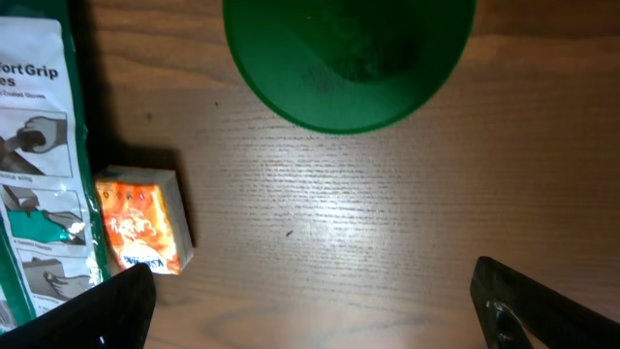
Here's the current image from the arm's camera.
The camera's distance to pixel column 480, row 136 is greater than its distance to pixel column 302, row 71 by 0.082 m.
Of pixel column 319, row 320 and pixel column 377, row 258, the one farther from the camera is pixel column 319, row 320.
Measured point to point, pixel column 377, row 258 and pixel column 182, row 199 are 0.145 m apart.
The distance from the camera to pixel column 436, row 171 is 0.185 m.
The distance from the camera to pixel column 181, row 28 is 0.170 m.
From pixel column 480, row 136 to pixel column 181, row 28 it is 0.174 m.
